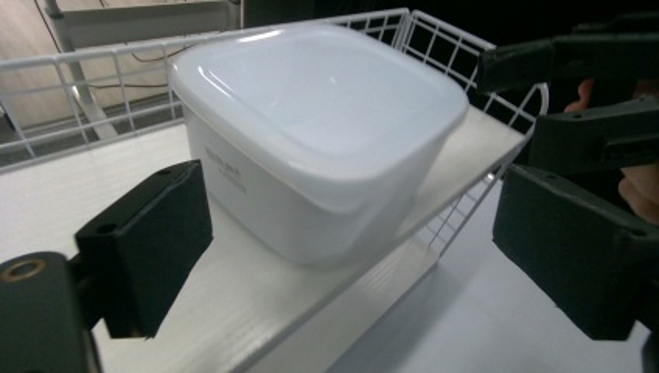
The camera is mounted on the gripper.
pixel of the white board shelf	[257, 303]
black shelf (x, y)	No black shelf visible.
